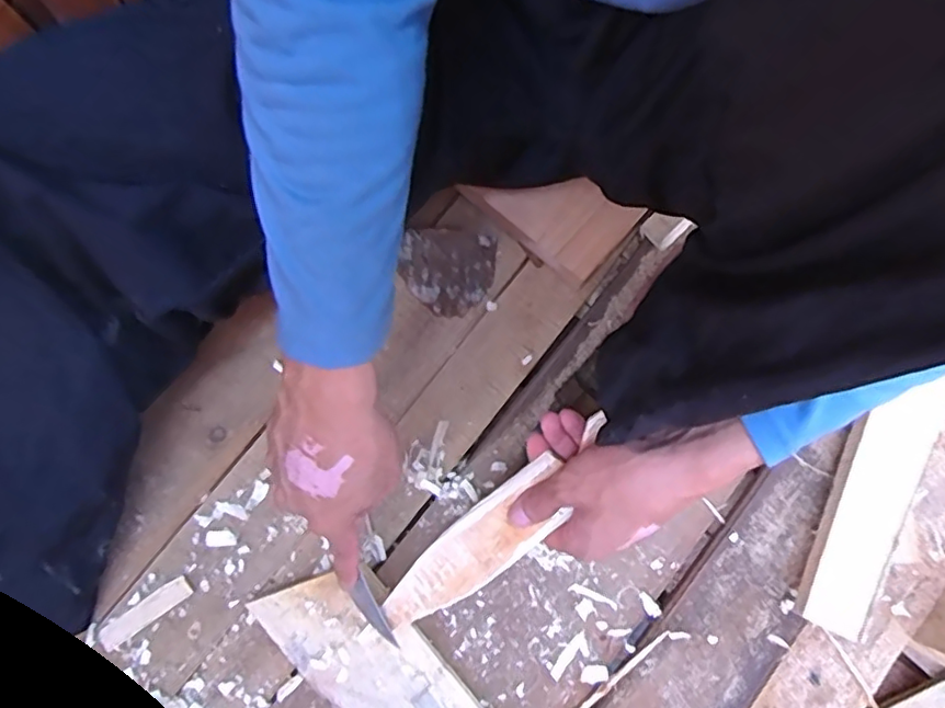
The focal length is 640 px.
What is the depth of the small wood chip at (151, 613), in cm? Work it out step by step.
Opposite edges: (99, 643), (188, 582)
Physical size ≈ 8.8 cm
Apparent size = sqrt((188 - 99)^2 + (643 - 582)^2) = 108 px
Distance from the camera = focal length * physical size / apparent size = 640 * 8.8 / 108 = 52.1 cm
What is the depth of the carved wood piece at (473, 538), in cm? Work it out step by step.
Opposite edges: (351, 599), (560, 460)
Physical size ≈ 18.0 cm
Apparent size = sqrt((560 - 351)^2 + (599 - 460)^2) = 251 px
Distance from the camera = focal length * physical size / apparent size = 640 * 18.0 / 251 = 45.9 cm
